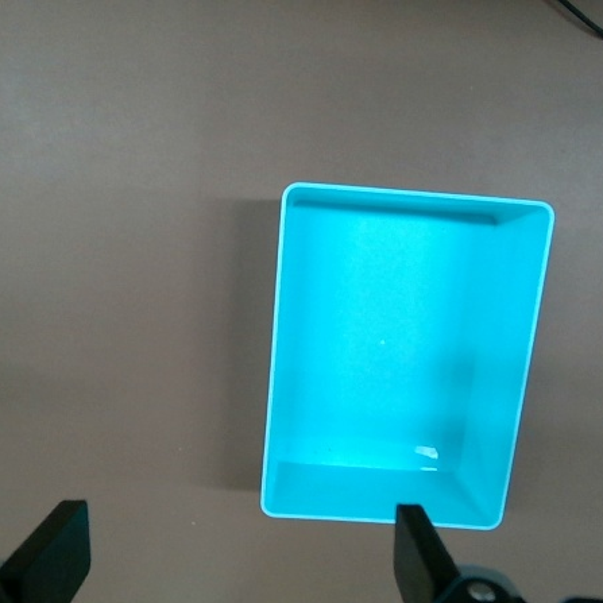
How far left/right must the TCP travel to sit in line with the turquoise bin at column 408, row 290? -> The lateral shift required before the jaws line up with the turquoise bin at column 408, row 290 is 154 mm right.
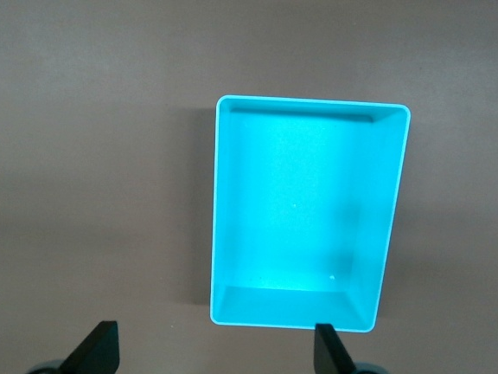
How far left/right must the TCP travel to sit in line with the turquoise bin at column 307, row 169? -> The lateral shift required before the jaws line up with the turquoise bin at column 307, row 169 is 119 mm right.
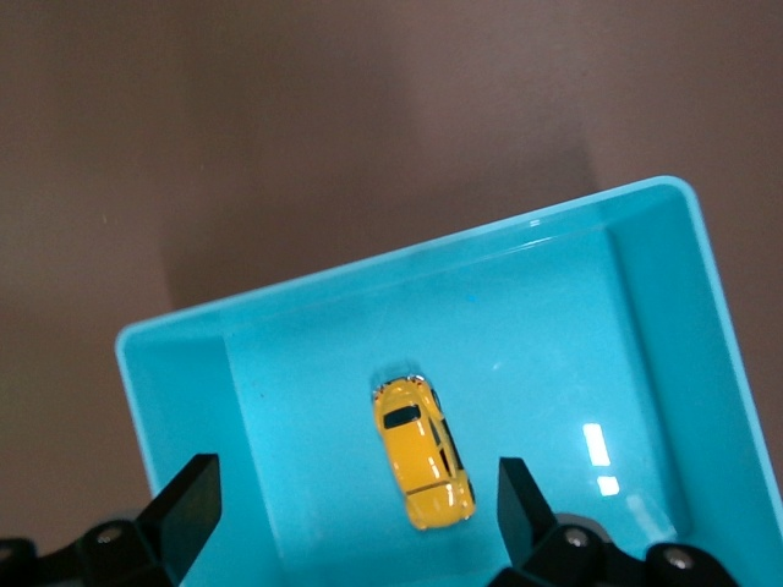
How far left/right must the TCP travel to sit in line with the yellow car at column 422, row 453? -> The lateral shift required before the jaws line up with the yellow car at column 422, row 453 is 31 mm right.
